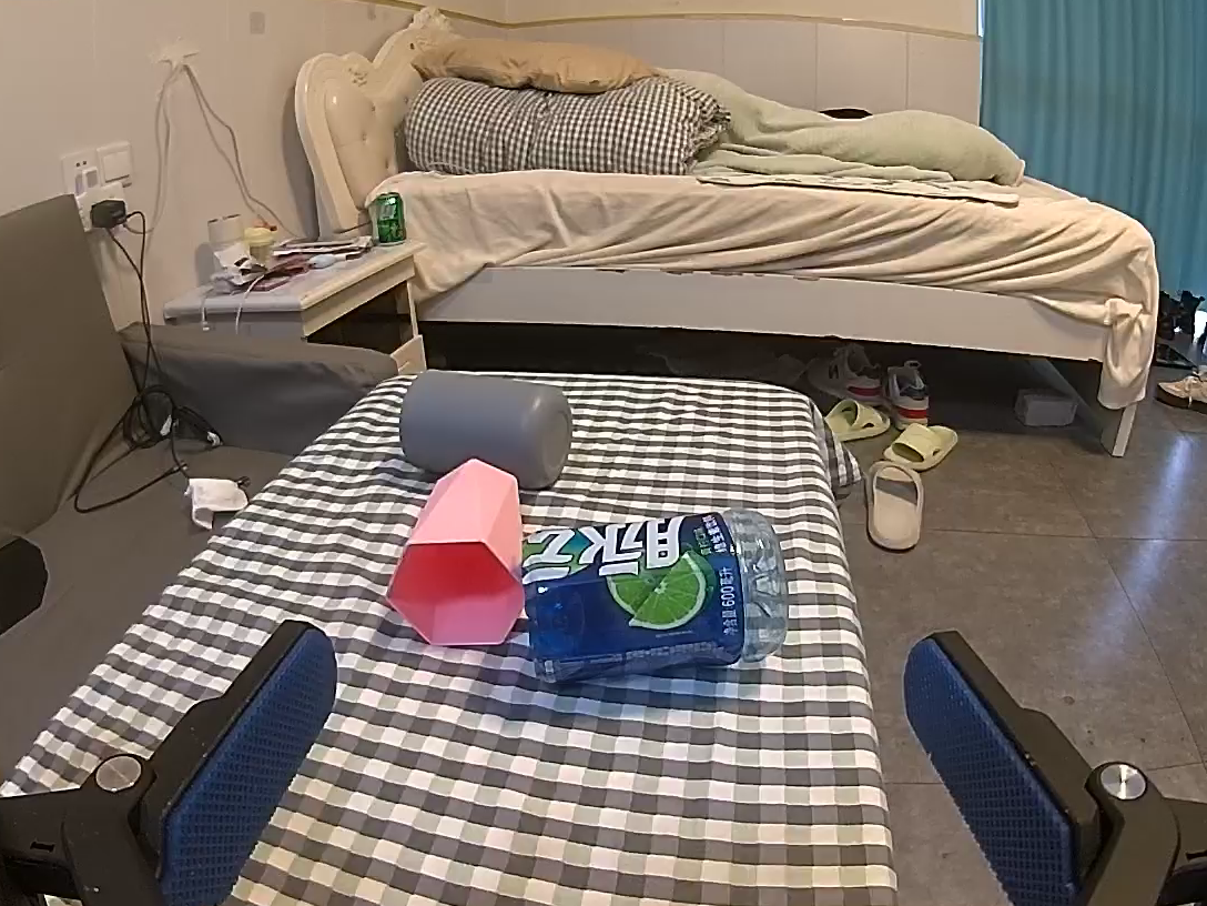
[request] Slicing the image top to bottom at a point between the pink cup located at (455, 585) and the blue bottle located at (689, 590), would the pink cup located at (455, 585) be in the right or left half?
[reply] Left.
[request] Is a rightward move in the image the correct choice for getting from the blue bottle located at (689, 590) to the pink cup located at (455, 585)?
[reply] No.
